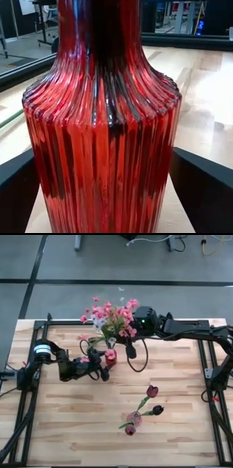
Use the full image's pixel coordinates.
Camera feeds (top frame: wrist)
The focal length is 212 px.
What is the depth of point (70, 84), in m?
0.067
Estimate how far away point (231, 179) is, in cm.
7.0
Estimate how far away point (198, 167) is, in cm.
8.1
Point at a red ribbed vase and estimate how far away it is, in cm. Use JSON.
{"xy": [101, 130], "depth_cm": 6.0}
